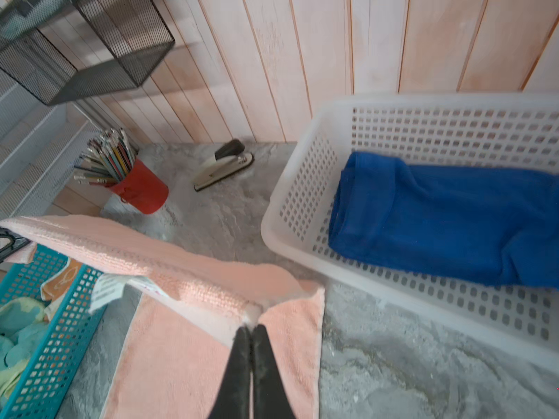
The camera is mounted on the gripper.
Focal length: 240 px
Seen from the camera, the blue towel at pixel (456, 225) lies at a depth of 34 cm.
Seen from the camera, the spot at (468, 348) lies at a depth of 29 cm.
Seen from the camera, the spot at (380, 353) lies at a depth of 31 cm.
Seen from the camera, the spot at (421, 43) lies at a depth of 33 cm.
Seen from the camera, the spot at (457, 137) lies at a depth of 36 cm.
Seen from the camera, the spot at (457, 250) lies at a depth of 33 cm.
